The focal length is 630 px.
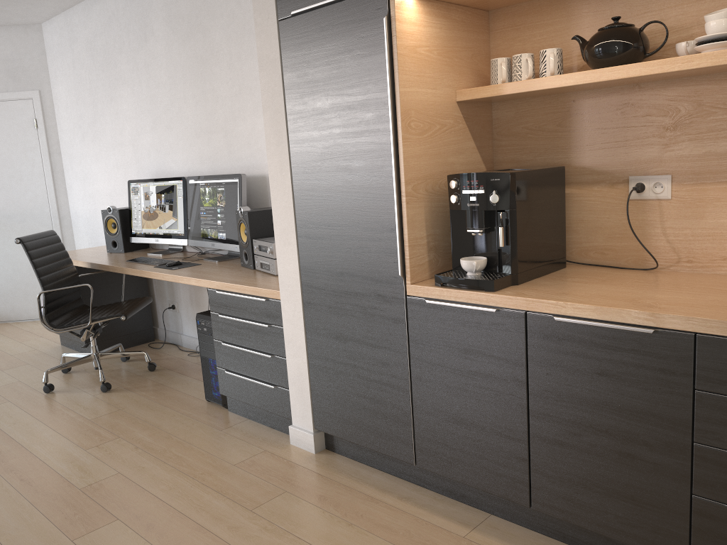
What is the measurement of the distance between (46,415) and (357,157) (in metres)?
2.50

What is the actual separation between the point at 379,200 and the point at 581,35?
3.15 feet

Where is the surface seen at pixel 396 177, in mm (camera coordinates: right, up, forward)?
(119, 343, 2278)

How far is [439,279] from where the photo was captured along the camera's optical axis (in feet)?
7.40

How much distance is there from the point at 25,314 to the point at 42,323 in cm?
255

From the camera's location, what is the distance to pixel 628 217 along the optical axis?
221 cm

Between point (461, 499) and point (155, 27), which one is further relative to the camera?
point (155, 27)

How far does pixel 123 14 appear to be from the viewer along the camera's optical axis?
4.59m

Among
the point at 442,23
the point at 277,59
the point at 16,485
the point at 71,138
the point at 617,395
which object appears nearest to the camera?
the point at 617,395

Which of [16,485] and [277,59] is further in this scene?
[16,485]

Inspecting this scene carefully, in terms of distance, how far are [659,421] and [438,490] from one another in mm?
995

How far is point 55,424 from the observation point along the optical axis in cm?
346

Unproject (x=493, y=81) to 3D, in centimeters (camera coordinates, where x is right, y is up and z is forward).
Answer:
(50, 73, 241)

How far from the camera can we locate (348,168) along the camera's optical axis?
8.03 feet

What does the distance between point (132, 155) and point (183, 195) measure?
0.94 m

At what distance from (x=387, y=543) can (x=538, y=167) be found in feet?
4.80

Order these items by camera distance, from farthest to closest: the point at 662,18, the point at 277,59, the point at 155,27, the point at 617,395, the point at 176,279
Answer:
1. the point at 155,27
2. the point at 176,279
3. the point at 277,59
4. the point at 662,18
5. the point at 617,395

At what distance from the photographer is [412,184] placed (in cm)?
230

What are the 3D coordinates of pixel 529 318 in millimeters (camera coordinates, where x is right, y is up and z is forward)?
(528, -146, 2006)

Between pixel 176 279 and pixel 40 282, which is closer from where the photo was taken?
pixel 176 279

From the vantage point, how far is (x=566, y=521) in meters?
2.04

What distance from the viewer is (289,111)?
8.62 ft

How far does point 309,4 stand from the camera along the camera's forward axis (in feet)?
7.99
